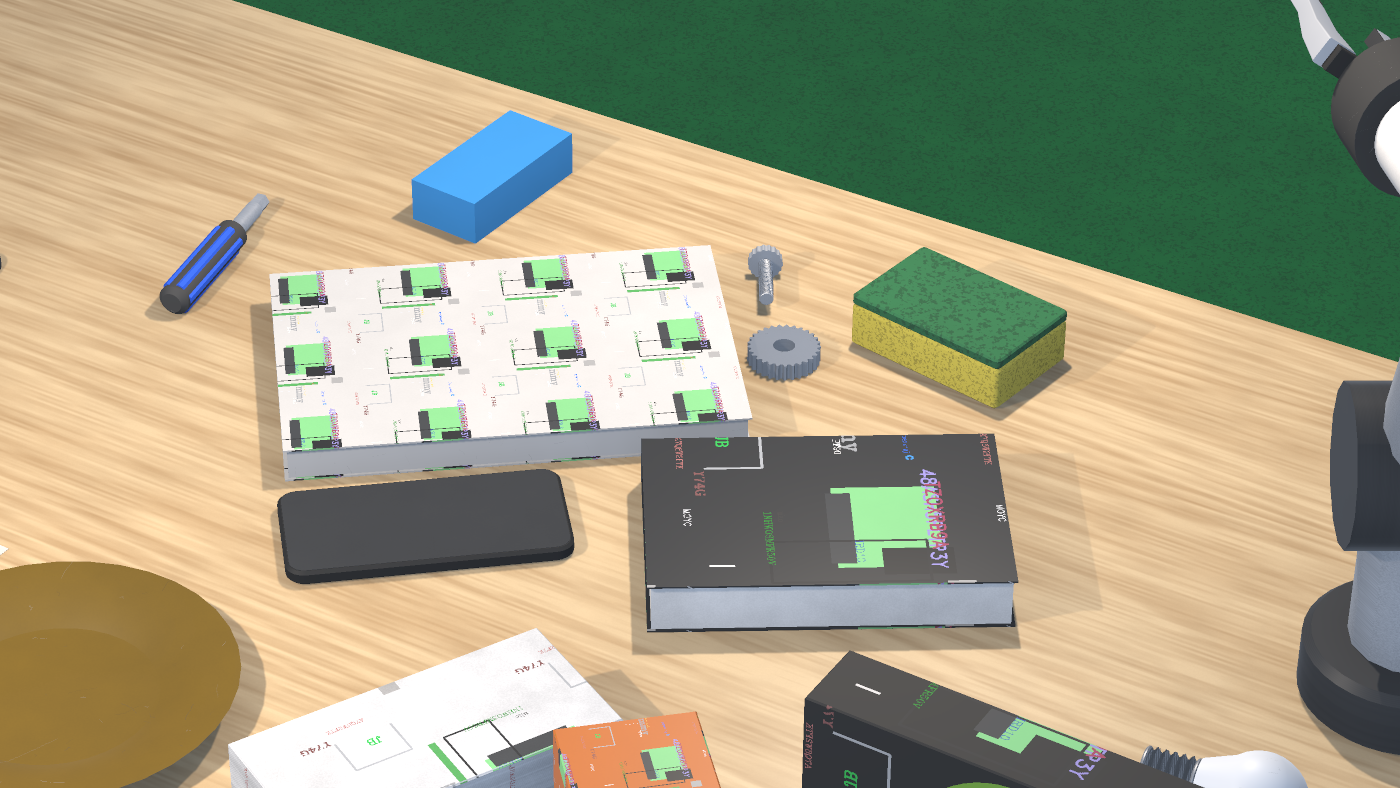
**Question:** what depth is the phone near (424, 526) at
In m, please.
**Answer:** 1.98 meters

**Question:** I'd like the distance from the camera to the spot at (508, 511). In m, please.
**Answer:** 1.99 meters

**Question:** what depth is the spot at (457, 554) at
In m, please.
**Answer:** 1.96 meters

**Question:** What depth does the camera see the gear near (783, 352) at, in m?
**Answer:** 2.10 meters

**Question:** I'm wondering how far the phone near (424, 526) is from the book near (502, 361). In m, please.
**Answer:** 0.13 meters

